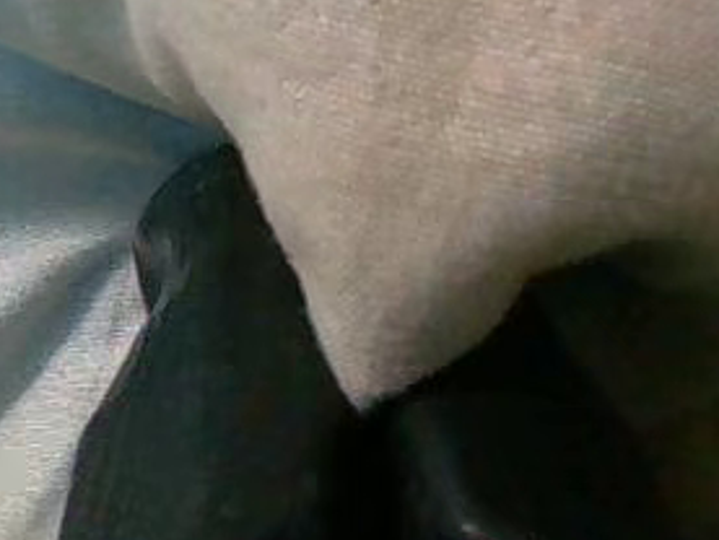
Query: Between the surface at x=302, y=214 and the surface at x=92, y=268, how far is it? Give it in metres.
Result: 0.038
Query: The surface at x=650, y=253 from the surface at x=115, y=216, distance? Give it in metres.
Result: 0.047
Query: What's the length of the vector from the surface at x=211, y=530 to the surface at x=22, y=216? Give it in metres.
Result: 0.045
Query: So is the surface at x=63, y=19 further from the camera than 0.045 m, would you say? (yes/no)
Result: yes
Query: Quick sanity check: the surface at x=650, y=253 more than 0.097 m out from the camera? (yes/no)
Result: no
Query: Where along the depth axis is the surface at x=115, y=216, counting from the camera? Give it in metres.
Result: 0.092
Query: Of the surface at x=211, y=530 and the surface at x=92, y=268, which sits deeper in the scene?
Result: surface at x=92, y=268
